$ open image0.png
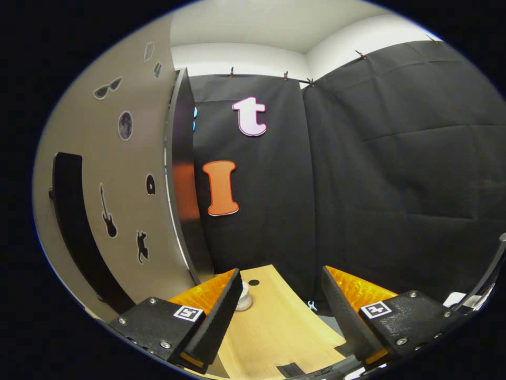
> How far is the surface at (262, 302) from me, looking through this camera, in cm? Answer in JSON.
{"value_cm": 26.1}
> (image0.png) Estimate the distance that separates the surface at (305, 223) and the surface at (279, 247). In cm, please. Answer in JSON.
{"value_cm": 10.6}
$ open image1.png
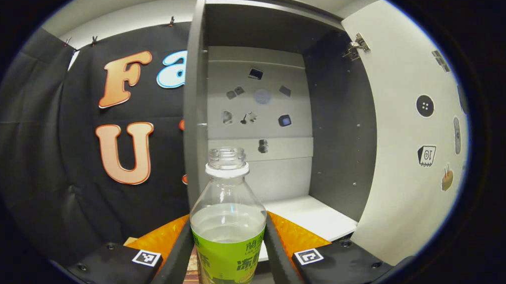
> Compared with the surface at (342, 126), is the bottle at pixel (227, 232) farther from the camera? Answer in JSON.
{"value": false}
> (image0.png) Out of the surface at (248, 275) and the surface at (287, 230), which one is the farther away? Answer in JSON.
{"value": "surface at (287, 230)"}
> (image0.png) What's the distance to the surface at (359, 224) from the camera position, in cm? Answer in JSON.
{"value_cm": 32.9}
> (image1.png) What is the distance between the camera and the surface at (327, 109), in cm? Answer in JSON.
{"value_cm": 43.9}
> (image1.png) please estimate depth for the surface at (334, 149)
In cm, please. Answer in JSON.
{"value_cm": 41.2}
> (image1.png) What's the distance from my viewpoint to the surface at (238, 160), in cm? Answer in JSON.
{"value_cm": 11.1}
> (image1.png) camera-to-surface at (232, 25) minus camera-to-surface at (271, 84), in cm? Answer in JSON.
{"value_cm": -16.8}
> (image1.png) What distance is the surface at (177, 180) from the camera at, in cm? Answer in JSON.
{"value_cm": 58.7}
